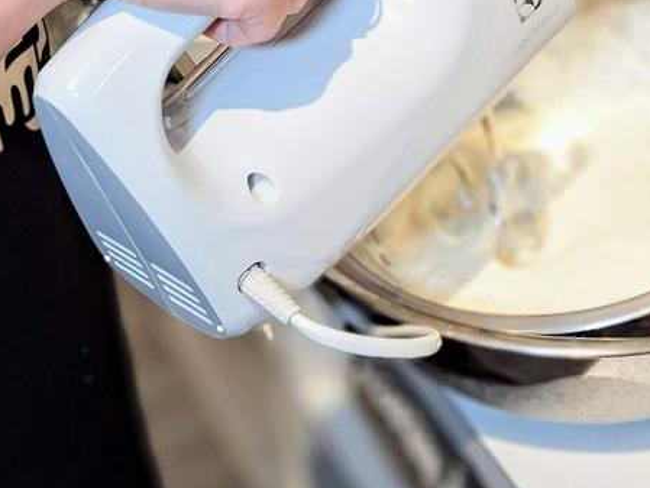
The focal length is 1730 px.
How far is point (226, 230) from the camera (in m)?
0.609
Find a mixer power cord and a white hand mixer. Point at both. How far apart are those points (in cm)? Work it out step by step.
Mixer power cord: at (329, 335), depth: about 61.3 cm
White hand mixer: at (310, 81), depth: about 62.3 cm
Difference in the image plane: about 9.0 cm
Depth difference = 62.3 - 61.3 = 1.0 cm
Distance = sqrt(difference in the image plane^2 + depth difference^2) = sqrt(9.0^2 + 1.0^2) = 9.1 cm
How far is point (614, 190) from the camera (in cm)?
79.1
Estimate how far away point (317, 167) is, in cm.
62.3
